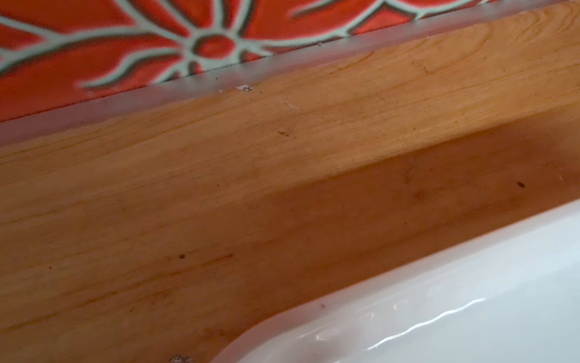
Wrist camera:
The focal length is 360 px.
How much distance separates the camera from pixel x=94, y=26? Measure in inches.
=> 8.9
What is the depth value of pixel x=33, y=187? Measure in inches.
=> 8.7
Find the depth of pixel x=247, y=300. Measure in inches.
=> 7.1
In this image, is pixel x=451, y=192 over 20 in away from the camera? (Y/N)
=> N
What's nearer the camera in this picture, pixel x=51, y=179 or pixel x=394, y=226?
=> pixel x=394, y=226
